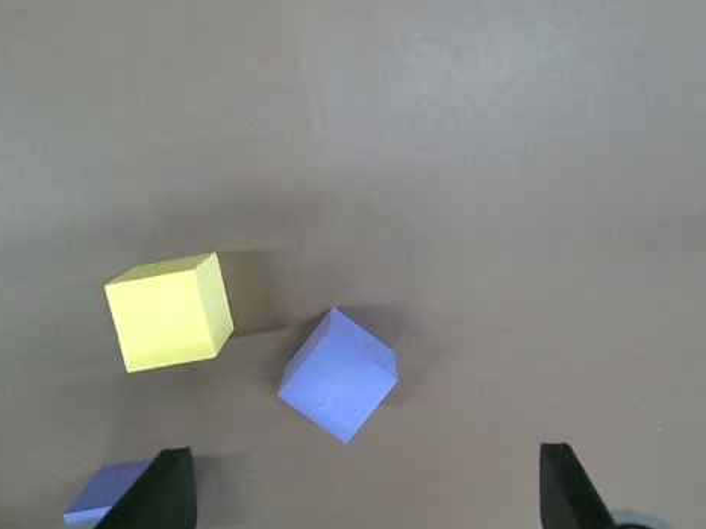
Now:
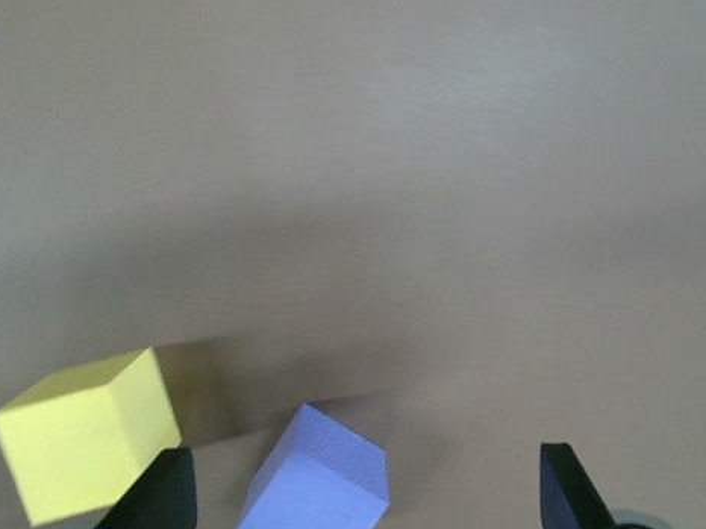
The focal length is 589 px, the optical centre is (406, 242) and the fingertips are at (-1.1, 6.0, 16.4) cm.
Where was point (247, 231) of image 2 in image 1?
[301, 167]
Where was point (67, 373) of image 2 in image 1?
[150, 266]
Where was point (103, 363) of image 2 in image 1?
[181, 260]
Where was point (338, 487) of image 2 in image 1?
[359, 364]
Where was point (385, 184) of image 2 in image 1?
[413, 139]
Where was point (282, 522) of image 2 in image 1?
[315, 388]
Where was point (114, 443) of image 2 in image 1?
[193, 317]
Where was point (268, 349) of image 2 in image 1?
[308, 263]
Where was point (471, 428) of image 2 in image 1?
[466, 345]
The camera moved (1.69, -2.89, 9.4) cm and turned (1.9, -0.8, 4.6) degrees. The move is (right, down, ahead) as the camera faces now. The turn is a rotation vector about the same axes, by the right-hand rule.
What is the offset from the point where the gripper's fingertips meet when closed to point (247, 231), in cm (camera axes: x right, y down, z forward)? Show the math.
Match in image 1: (301, 167)
Lens distortion: small
Corrected for the turn = (301, 167) rotated by (-1.9, 0.8, -4.6) degrees = (305, 195)
Parallax in x = 305 - 247 = 58 px
Pixels from centre = 305 - 406 = -101 px
Depth = (focal length * move right - pixels from centre * move ahead) / parallax = (589 * 1.69 - (-101) * 9.4) / 58 = (995.41 - (-949.4)) / 58 = 1944.81 / 58 = 33.5 cm
Right of the camera = (x - centre x) * depth / focal length = (247 - 406) * 33.5 / 589 = -9.0 cm
Down from the camera = (y - centre y) * depth / focal length = (231 - 242) * 33.5 / 589 = -0.6 cm
Offset = (right, down, depth) - fingertips = (-9.0, -0.6, 33.5) - (-1.1, 6.0, 16.4) = (-7.9, -6.6, 17.1) cm
Would the fingertips close on that exact spot? no
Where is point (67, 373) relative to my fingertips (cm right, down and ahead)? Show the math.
Match in image 1: (150, 266)
Lens distortion: small
Corrected for the turn = (150, 266) rotated by (-1.9, 0.8, -4.6) degrees = (163, 305)
Parallax in x = 163 - 67 = 96 px
Pixels from centre = 163 - 406 = -243 px
Depth = (focal length * move right - pixels from centre * move ahead) / parallax = (589 * 1.69 - (-243) * 9.4) / 96 = (995.41 - (-2284.2)) / 96 = 3279.61 / 96 = 34.2 cm
Right of the camera ≈ -19.9 cm
Down from the camera ≈ 7.7 cm
Offset = (right, down, depth) - fingertips = (-19.9, 7.7, 34.2) - (-1.1, 6.0, 16.4) = (-18.8, 1.7, 17.8) cm
Would the fingertips close on that exact spot? no
